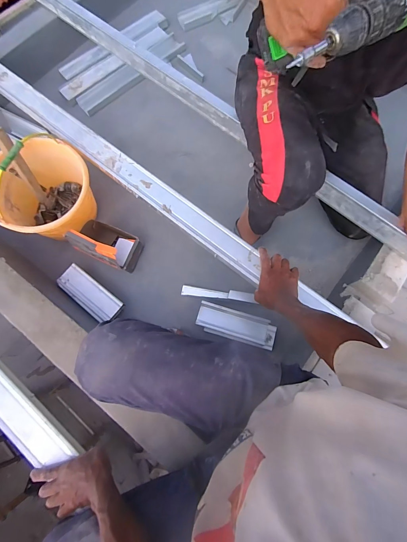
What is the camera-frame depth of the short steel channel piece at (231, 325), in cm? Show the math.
Edge pixels: (197, 313), (275, 337)
Actual span across the view ≈ 24.5 cm
Apparent span = √((275 - 197)² + (337 - 313)²) = 82 px
Focal length ≈ 280 px
Depth = focal length × actual span / apparent span = 280 × 24.5 / 82 = 83.7 cm
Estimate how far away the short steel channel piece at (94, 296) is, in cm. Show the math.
Edge pixels: (64, 272), (116, 317)
Actual span across the view ≈ 21.2 cm
Apparent span = √((116 - 64)² + (317 - 272)²) = 69 px
Depth = focal length × actual span / apparent span = 280 × 21.2 / 69 = 86.0 cm
